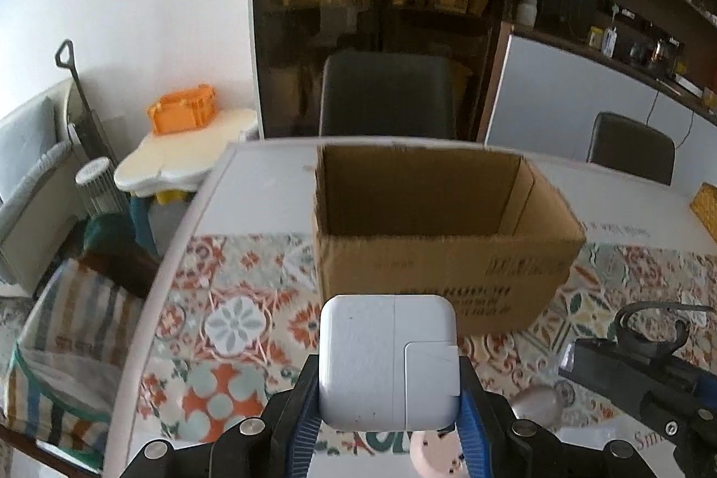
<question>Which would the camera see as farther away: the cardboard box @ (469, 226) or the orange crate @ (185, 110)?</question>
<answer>orange crate</answer>
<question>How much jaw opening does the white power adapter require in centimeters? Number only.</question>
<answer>4.5</answer>
